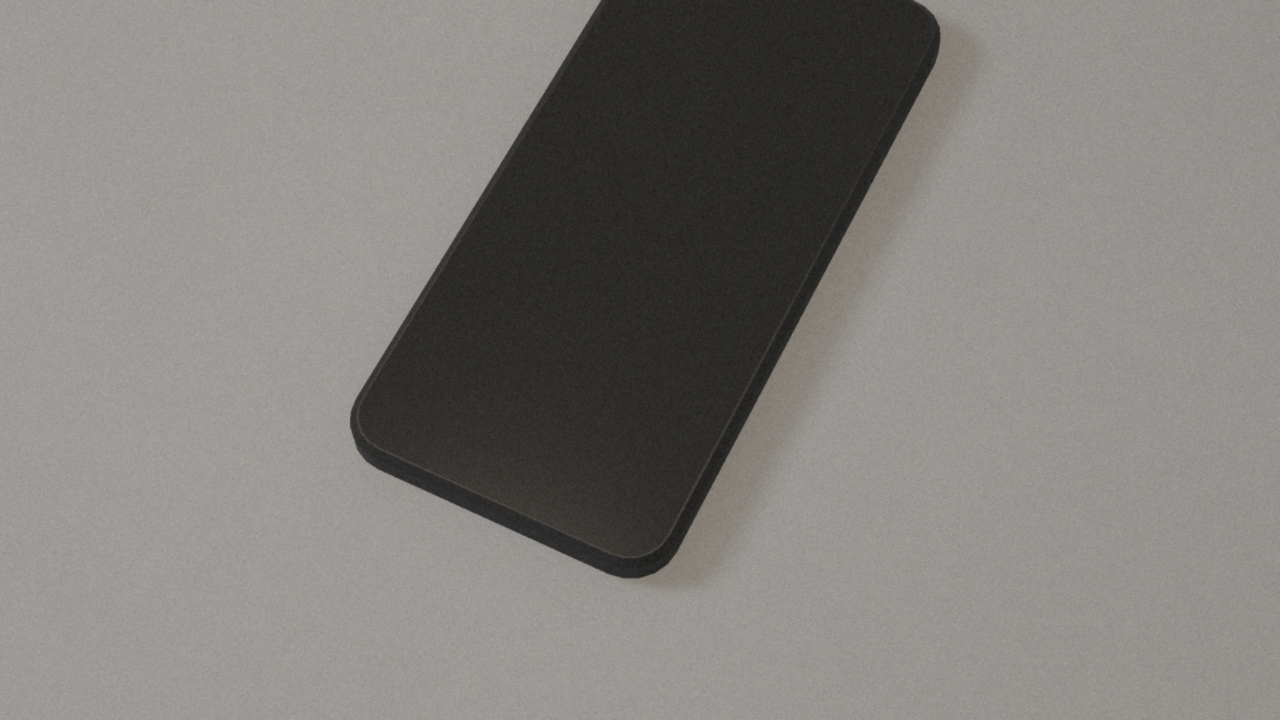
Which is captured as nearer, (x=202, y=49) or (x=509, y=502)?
(x=509, y=502)

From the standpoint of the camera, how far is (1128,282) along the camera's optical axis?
481 millimetres

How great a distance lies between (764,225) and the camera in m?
0.48

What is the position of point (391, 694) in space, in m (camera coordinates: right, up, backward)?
(-0.047, -0.063, -0.443)

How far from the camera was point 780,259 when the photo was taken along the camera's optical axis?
475 mm

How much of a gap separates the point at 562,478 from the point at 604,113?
0.277ft

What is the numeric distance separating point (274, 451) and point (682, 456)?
82mm

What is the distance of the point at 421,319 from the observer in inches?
18.53

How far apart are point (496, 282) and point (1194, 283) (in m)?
0.14

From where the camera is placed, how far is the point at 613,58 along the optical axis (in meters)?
0.50

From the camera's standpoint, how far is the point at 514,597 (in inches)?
17.77

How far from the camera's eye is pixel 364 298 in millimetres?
483

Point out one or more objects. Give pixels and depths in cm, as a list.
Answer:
- phone (642, 266): 47.5 cm

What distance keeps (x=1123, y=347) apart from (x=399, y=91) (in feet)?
0.53

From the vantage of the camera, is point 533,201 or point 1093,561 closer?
point 1093,561

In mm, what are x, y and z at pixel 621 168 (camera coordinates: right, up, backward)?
(-4, 40, -486)

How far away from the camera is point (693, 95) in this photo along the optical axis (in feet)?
1.62

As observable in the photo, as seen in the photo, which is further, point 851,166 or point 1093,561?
point 851,166
